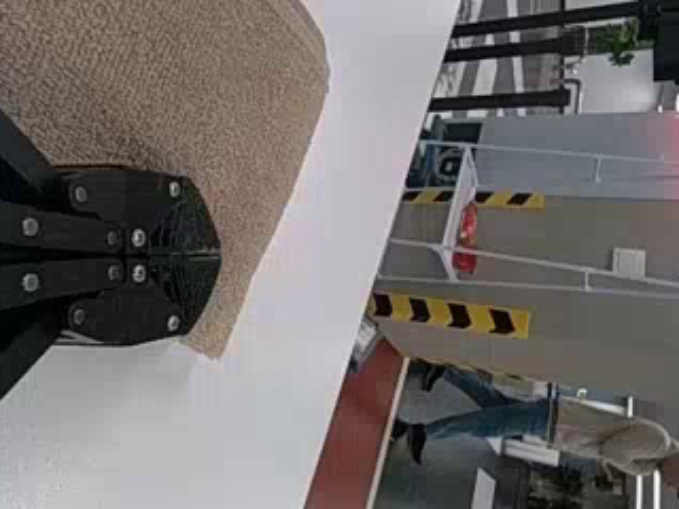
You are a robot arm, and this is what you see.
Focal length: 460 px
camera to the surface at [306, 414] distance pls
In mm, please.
355 mm, roughly.
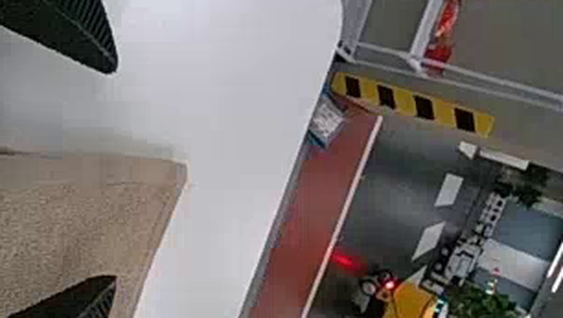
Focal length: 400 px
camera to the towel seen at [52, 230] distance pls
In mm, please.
208 mm, roughly.
